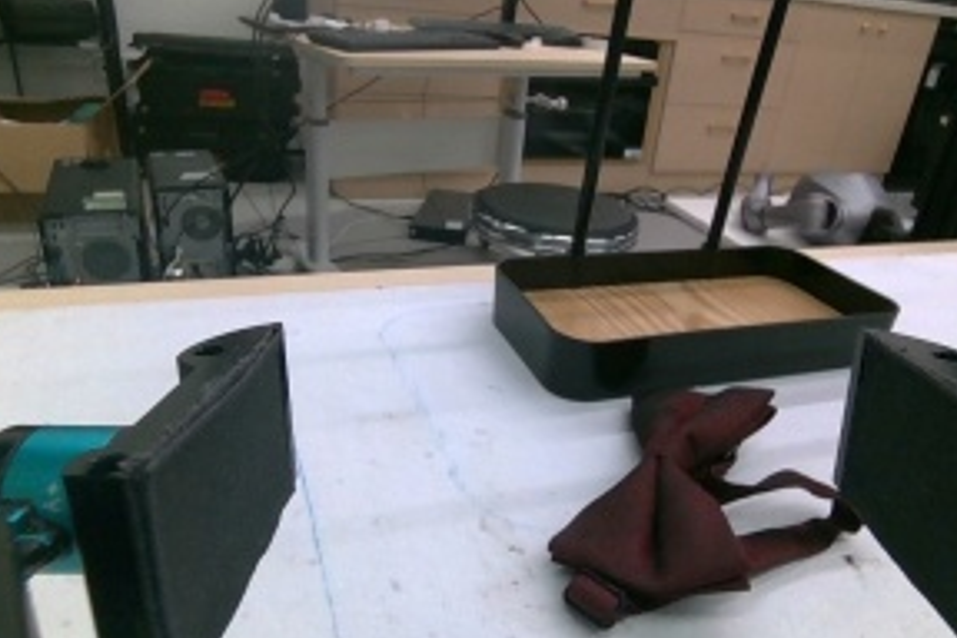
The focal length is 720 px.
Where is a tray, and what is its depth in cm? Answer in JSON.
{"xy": [699, 337], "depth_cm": 32.3}
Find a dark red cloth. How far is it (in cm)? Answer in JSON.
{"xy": [649, 546], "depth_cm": 22.1}
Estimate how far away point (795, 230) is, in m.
2.496
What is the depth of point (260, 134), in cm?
260.9
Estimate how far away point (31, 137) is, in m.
2.054
